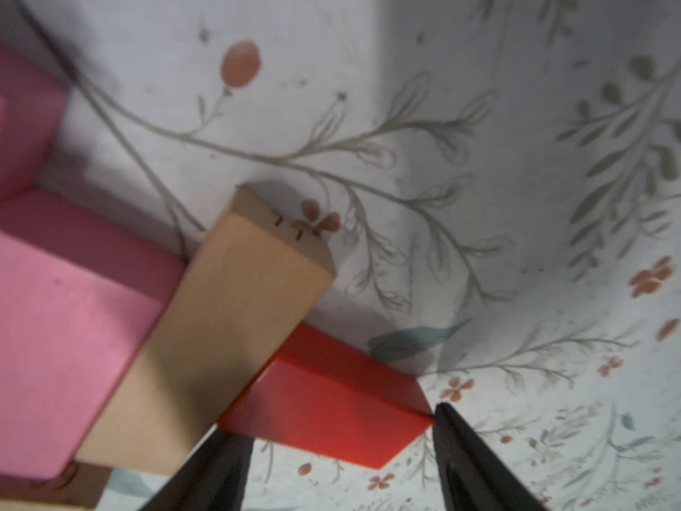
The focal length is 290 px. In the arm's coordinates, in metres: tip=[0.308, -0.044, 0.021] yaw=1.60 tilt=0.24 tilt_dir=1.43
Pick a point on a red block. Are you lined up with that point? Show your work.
Red block: pixel (330, 410)
Where the gripper would land: (341, 416)
Error right in the picture: about -0.005 m
Error up in the picture: about 0.018 m
Picture right, in the arm's axes = (cos(yaw), sin(yaw)) = (cos(1.60), sin(1.60)) = (-0.029, 1.000)
Picture up, in the arm's axes = (-sin(yaw), cos(yaw)) = (-1.000, -0.029)
Move = error right * picture right + error up * picture up = -0.005 * (-0.029, 1.000) + 0.018 * (-1.000, -0.029) = (-0.018, -0.006) m
Goal = tip + move = (0.308, -0.044) + (-0.018, -0.006) = (0.290, -0.050) m
Length of the move = sqrt((-0.018)^2 + (-0.006)^2) = 0.019 m
Lined up (within 0.02 m)? 0.019 < 0.02, so yes
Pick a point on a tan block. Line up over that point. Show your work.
Tan block: pixel (233, 317)
Where the gripper would land: (341, 416)
Error right in the picture: about -0.025 m
Error up in the picture: about 0.051 m
Picture right, in the arm's axes = (cos(yaw), sin(yaw)) = (cos(1.60), sin(1.60)) = (-0.029, 1.000)
Picture up, in the arm's axes = (-sin(yaw), cos(yaw)) = (-1.000, -0.029)
Move = error right * picture right + error up * picture up = -0.025 * (-0.029, 1.000) + 0.051 * (-1.000, -0.029) = (-0.050, -0.026) m
Goal = tip + move = (0.308, -0.044) + (-0.050, -0.026) = (0.258, -0.070) m
Length of the move = sqrt((-0.050)^2 + (-0.026)^2) = 0.056 m
Already lined up (within 0.02 m)? 0.056 >= 0.02, so no
